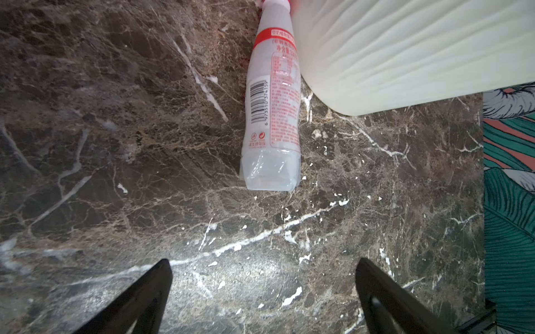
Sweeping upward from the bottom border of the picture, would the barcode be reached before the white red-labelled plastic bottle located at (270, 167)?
no

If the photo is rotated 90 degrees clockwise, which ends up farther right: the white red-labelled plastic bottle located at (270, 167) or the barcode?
the barcode

